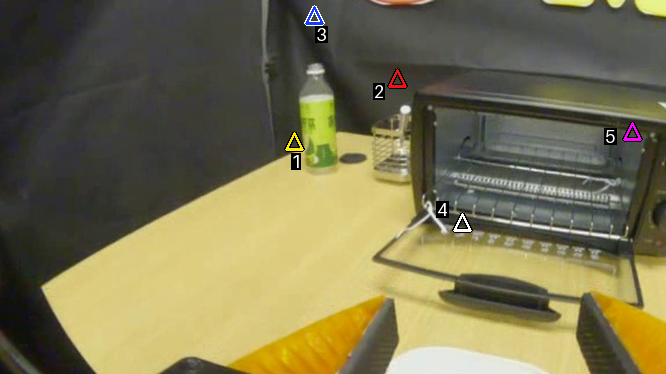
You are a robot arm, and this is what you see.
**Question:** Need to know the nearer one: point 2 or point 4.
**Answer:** point 4

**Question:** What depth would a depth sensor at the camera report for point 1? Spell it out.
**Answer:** one hundred three centimetres

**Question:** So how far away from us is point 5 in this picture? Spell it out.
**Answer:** twenty-seven centimetres

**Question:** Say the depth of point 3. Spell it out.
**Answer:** eighty-four centimetres

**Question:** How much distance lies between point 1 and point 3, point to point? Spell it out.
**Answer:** thirty-eight centimetres

